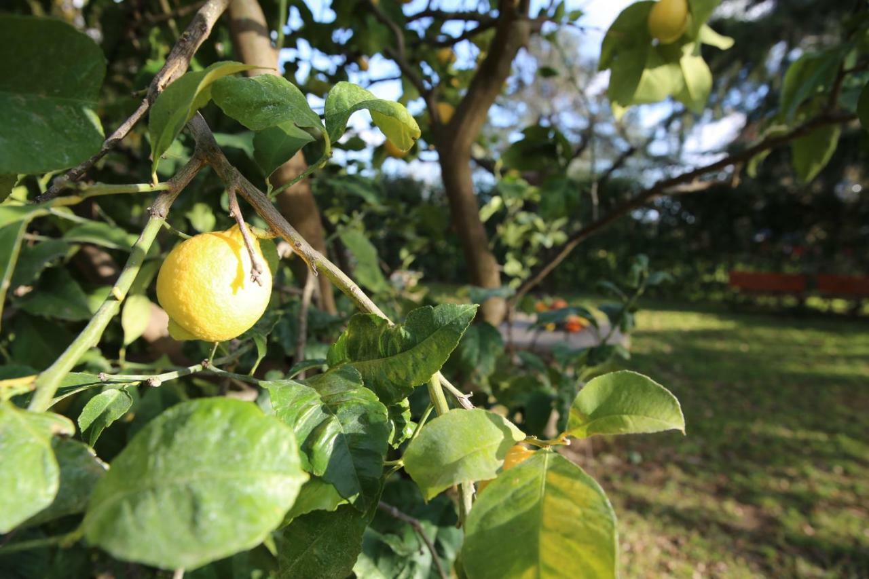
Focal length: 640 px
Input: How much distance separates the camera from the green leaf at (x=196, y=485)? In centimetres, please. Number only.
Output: 27.4
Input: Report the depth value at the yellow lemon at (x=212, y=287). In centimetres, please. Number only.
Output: 37.4
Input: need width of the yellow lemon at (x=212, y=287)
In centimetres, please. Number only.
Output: 6.5
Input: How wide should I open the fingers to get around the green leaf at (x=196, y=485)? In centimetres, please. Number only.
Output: 6.7
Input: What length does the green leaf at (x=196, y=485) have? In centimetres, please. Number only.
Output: 9.9
